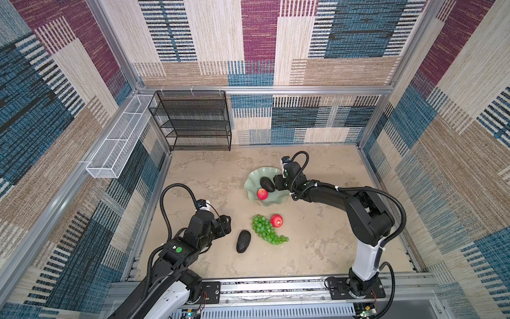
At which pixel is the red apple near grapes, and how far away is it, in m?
(276, 220), 0.878 m
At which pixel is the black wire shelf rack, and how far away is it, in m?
(188, 120), 1.122 m
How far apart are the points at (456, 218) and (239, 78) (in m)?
0.986
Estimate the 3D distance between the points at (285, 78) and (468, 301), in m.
1.053
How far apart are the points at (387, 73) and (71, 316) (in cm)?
149.5
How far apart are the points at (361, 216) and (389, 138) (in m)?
0.688
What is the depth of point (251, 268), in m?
0.806
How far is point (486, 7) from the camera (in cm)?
57.4
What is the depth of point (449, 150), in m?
0.691
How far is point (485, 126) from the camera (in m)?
0.580
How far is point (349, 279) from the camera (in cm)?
67.8
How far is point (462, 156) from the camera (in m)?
0.648
